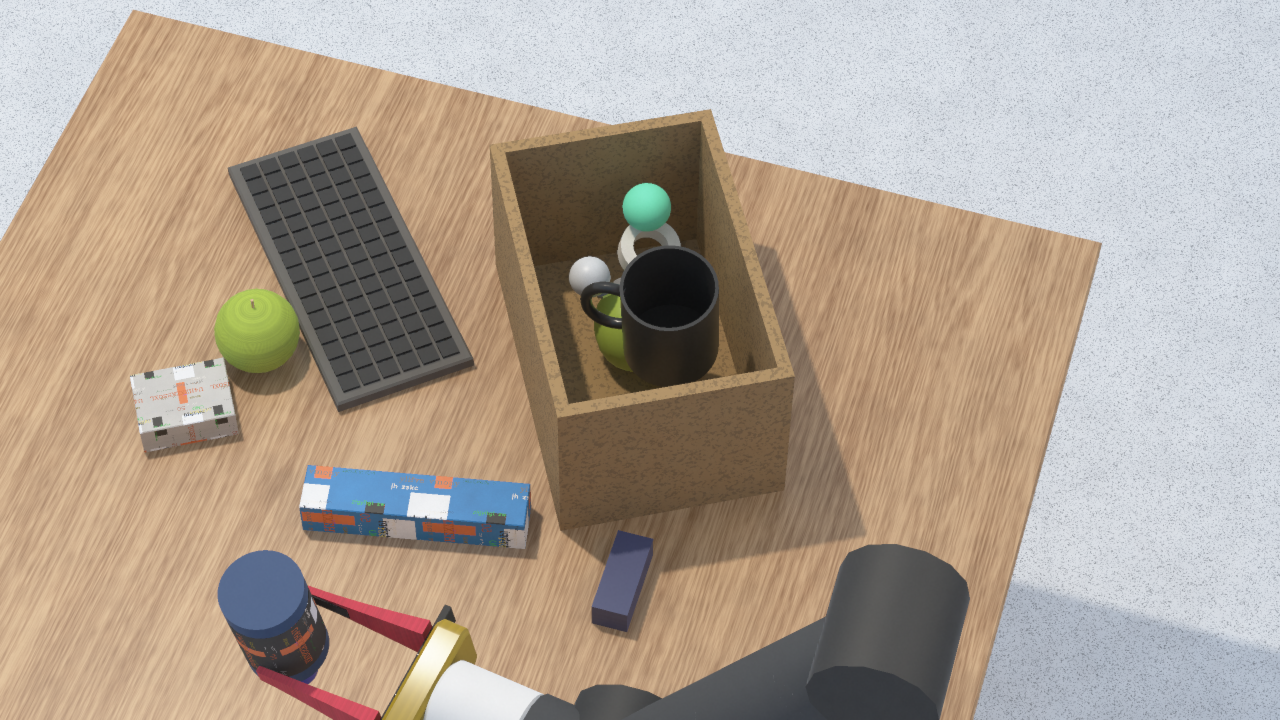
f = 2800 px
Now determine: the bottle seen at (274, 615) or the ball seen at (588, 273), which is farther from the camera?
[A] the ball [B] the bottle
[A]
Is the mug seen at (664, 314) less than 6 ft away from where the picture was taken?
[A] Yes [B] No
[B]
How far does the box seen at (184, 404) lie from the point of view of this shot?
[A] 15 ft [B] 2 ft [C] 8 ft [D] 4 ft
[C]
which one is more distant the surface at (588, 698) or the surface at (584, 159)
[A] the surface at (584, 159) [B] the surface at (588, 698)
[A]
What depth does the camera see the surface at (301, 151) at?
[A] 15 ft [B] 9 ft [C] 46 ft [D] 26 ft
[B]
